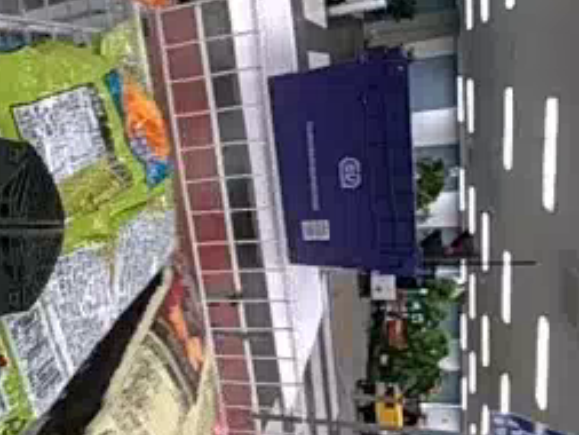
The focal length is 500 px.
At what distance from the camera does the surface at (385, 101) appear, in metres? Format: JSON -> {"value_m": 1.156}
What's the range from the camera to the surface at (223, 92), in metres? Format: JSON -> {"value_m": 1.375}
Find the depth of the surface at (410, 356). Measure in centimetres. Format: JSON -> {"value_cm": 970.7}
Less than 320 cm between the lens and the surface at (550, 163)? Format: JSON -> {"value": false}
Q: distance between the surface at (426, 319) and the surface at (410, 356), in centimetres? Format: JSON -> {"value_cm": 103.1}
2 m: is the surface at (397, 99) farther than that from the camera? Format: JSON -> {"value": false}
